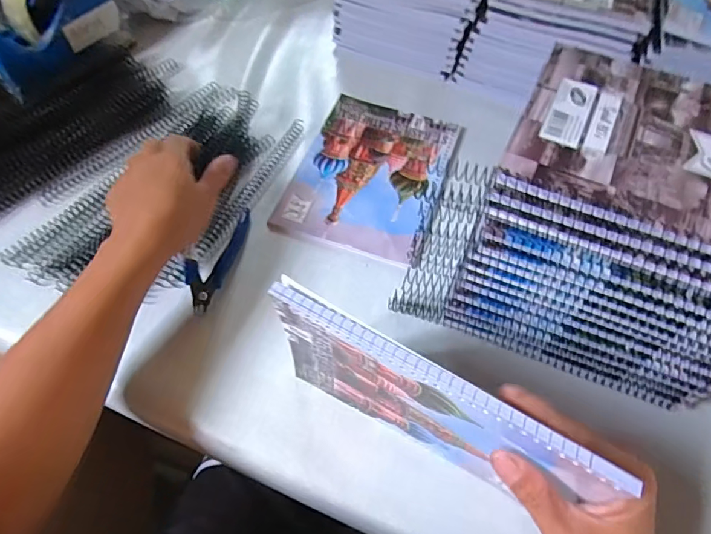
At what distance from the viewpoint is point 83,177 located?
1.563 feet

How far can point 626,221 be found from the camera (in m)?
0.26

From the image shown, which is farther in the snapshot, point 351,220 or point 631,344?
point 351,220

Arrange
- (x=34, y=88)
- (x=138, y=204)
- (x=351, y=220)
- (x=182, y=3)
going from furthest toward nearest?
1. (x=182, y=3)
2. (x=34, y=88)
3. (x=351, y=220)
4. (x=138, y=204)

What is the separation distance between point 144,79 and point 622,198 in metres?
0.53

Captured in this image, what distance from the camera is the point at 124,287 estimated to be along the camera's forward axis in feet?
1.07

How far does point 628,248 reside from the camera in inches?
10.75

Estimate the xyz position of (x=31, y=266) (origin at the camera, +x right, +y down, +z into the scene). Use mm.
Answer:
(-298, -1, 426)

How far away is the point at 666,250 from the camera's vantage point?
26.4 cm

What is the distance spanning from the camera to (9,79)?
0.50 m

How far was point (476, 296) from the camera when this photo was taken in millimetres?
359

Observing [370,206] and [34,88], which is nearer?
[370,206]

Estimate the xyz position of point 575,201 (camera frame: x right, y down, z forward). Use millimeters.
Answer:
(128, -38, 268)

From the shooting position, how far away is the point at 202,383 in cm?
37.5

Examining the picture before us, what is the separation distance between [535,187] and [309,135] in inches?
11.74

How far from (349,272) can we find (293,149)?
0.16 metres

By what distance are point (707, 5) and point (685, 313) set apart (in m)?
0.35

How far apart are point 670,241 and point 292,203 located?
31.6 cm

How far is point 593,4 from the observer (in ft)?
1.50

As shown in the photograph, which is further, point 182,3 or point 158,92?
point 182,3

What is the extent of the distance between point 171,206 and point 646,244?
32.5cm

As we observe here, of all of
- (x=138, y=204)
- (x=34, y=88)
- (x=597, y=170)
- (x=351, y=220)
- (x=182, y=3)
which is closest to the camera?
(x=597, y=170)

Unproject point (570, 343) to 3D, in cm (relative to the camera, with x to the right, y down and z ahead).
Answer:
(16.4, 5.8, 35.2)
